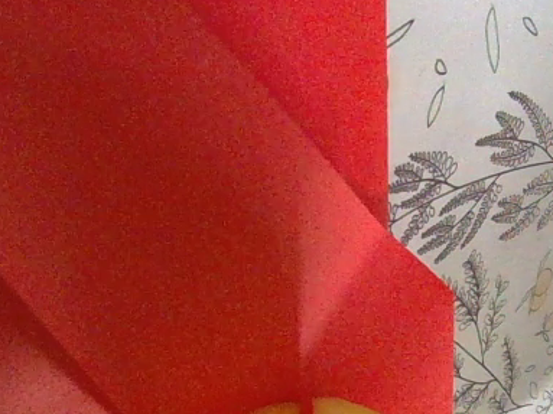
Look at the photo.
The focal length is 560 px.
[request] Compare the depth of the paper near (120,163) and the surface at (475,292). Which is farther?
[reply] The surface at (475,292).
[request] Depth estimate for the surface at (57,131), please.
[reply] 6.4 centimeters.
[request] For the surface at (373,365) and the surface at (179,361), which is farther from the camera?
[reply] The surface at (373,365).
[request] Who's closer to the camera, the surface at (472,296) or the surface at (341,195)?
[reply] The surface at (341,195).
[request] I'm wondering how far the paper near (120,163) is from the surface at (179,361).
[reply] 3.1 centimeters.
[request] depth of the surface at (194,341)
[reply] 8.2 centimeters.
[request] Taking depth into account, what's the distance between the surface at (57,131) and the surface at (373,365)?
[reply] 7.1 centimeters.
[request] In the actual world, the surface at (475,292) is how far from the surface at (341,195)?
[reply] 6.2 centimeters.
